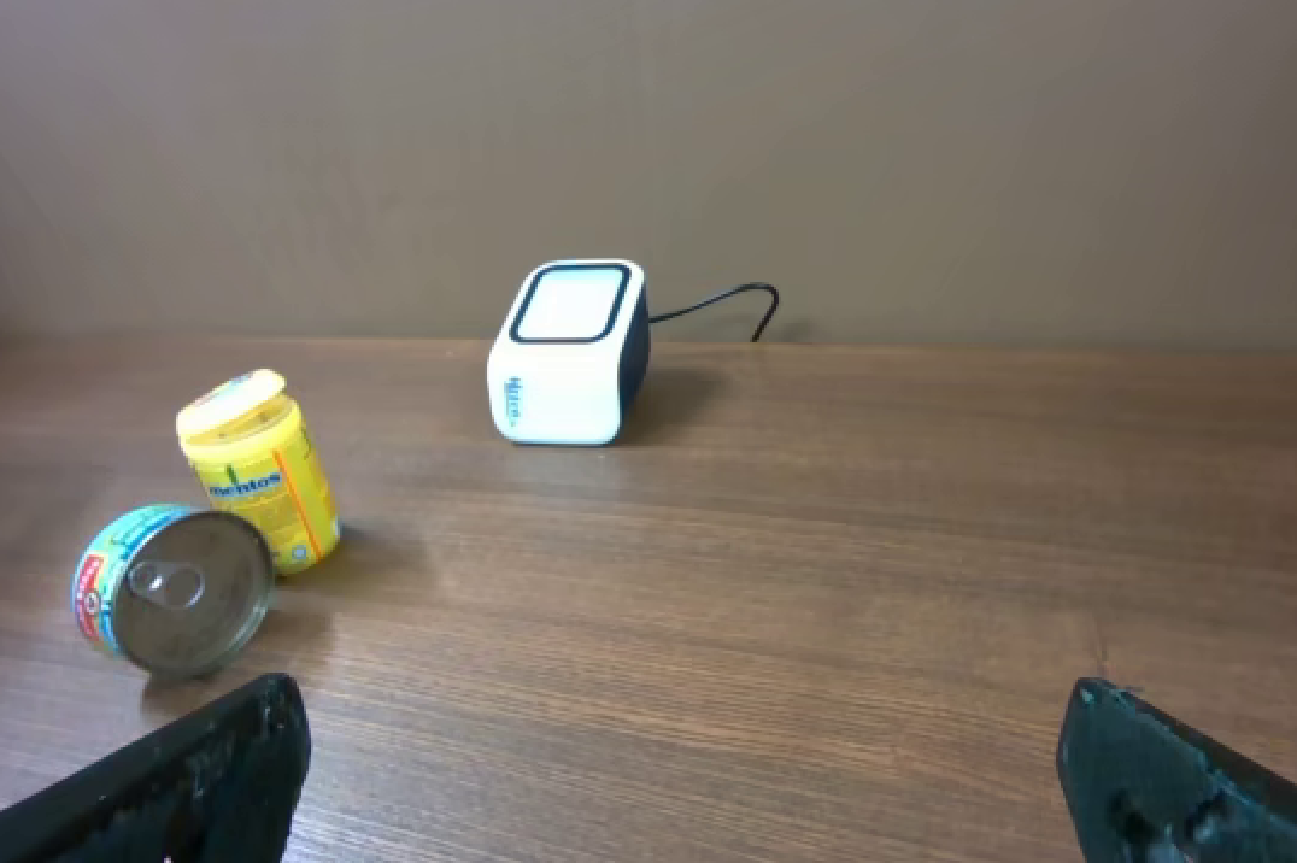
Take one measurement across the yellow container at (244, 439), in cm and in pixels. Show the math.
Real span: about 10.3 cm
Edge pixels: (219, 386), (309, 565)
Span in the image = sqrt((309 - 219)^2 + (565 - 386)^2) = 200 px
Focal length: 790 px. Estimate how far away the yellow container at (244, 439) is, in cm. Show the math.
Depth = focal length * real span / span in the image = 790 * 10.3 / 200 = 40.7 cm
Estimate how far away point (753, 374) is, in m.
0.59
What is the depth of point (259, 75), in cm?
65.0
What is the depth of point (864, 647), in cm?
33.6
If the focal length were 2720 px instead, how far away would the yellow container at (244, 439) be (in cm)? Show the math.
Depth = focal length * real span / span in the image = 2720 * 10.3 / 200 = 140.1 cm
